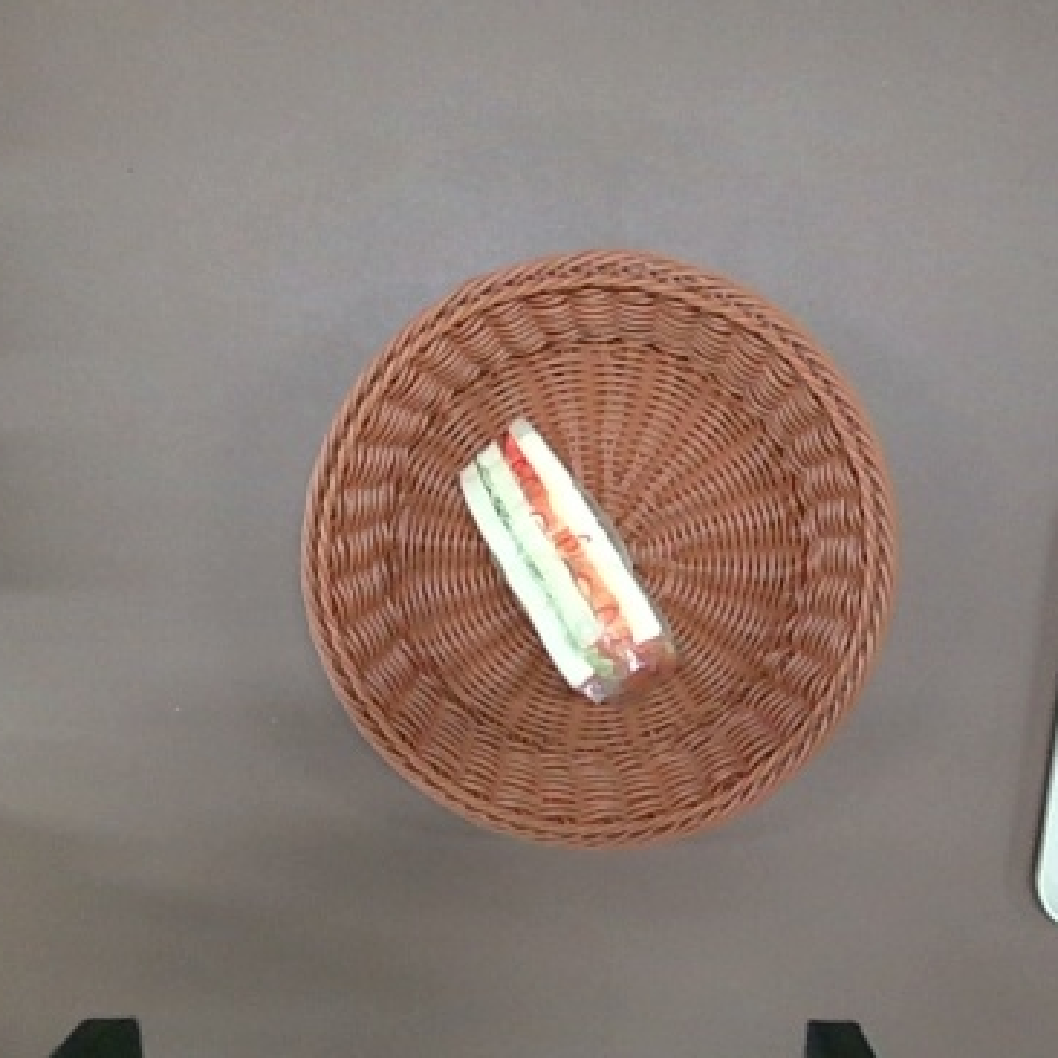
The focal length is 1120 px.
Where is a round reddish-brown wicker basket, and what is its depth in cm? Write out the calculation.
Location: (414, 666)
Edges: (302, 549), (897, 549)
Span in pixels = 897 − 302 = 595 px
Physical span ≈ 29.3 cm
Distance = focal length × physical span / span in pixels = 1120 × 29.3 / 595 = 55.2 cm
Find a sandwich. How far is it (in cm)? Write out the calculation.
Location: (562, 559)
Edges: (512, 588), (607, 533)
Span in pixels = √((607 − 512)² + (588 − 533)²) = 110 px
Physical span ≈ 5.1 cm
Distance = focal length × physical span / span in pixels = 1120 × 5.1 / 110 = 51.9 cm
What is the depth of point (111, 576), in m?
0.607
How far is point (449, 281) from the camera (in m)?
0.581
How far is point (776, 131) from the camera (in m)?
0.570
